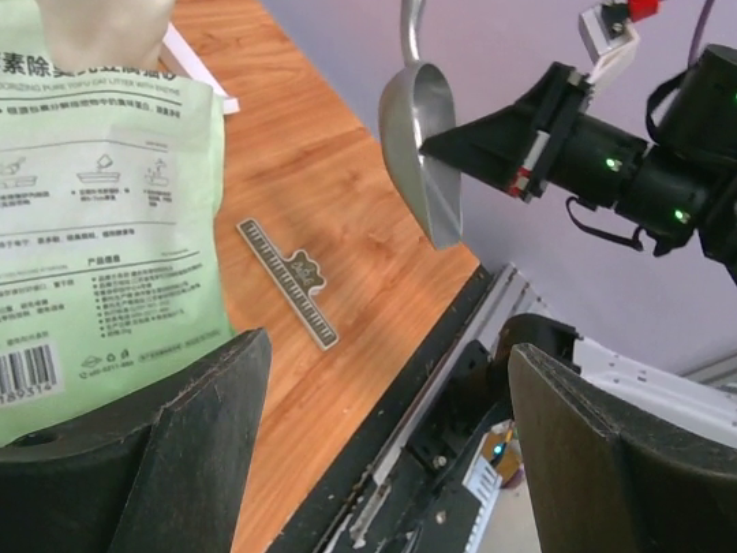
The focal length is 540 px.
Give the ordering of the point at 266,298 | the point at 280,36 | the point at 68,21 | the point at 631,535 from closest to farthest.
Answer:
the point at 631,535
the point at 68,21
the point at 266,298
the point at 280,36

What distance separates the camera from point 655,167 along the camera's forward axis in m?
0.362

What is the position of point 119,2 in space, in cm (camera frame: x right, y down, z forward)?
(-17.1, -18.8, 37.2)

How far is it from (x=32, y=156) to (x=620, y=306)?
2.460ft

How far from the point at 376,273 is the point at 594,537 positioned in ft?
1.768

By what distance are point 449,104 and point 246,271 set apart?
0.780ft

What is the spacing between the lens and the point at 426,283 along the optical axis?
2.210 feet

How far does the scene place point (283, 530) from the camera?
419 millimetres

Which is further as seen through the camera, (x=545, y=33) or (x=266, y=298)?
(x=545, y=33)

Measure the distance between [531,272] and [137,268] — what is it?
0.635 meters

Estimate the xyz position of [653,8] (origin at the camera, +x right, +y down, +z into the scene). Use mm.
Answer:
(197, -185, 360)

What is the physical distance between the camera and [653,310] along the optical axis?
0.761 metres

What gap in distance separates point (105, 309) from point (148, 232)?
0.054 m

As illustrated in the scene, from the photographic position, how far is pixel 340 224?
24.67 inches

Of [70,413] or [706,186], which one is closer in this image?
[70,413]

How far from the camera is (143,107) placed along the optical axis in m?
0.352

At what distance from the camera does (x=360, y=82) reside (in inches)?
31.96

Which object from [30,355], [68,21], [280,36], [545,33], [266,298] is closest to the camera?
[30,355]

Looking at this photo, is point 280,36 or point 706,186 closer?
point 706,186

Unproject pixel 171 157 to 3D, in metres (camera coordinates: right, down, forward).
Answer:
(-0.138, -0.083, 0.380)

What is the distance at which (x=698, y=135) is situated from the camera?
33.4 cm

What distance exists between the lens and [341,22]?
0.785m

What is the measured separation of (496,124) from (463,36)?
14.30 inches
